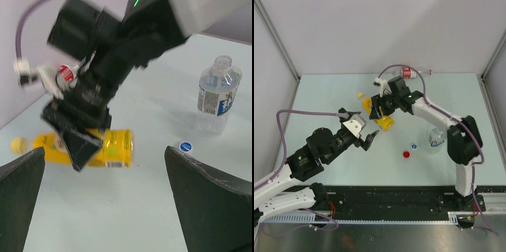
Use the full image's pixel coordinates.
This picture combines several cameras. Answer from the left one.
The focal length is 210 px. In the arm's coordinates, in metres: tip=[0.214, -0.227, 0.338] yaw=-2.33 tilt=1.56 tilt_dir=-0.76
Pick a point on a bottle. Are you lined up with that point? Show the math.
Bottle: pixel (116, 149)
Where the gripper would land if lowered straight down: (150, 239)
Gap right in the picture: about -0.025 m
Gap up in the picture: about 0.108 m
Picture right, in the arm's axes = (cos(yaw), sin(yaw)) = (cos(-2.33), sin(-2.33)) = (-0.688, -0.725)
Picture up, in the arm's axes = (-sin(yaw), cos(yaw)) = (0.725, -0.688)
Move = gap right * picture right + gap up * picture up = -0.025 * (-0.688, -0.725) + 0.108 * (0.725, -0.688) = (0.096, -0.056) m
Target = tip + move = (0.214, -0.227) + (0.096, -0.056) = (0.310, -0.283) m
Distance to move = sqrt(0.096^2 + (-0.056)^2) = 0.111 m
Lined up (within 0.02 m)? 0.111 >= 0.02, so no
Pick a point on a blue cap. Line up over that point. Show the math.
Blue cap: pixel (186, 146)
Where the gripper would land if lowered straight down: (150, 239)
Gap right in the picture: about 0.109 m
Gap up in the picture: about 0.182 m
Picture right, in the arm's axes = (cos(yaw), sin(yaw)) = (cos(-2.33), sin(-2.33)) = (-0.688, -0.725)
Picture up, in the arm's axes = (-sin(yaw), cos(yaw)) = (0.725, -0.688)
Move = gap right * picture right + gap up * picture up = 0.109 * (-0.688, -0.725) + 0.182 * (0.725, -0.688) = (0.057, -0.204) m
Target = tip + move = (0.214, -0.227) + (0.057, -0.204) = (0.271, -0.431) m
Distance to move = sqrt(0.057^2 + (-0.204)^2) = 0.212 m
Already lined up (within 0.02 m)? 0.212 >= 0.02, so no
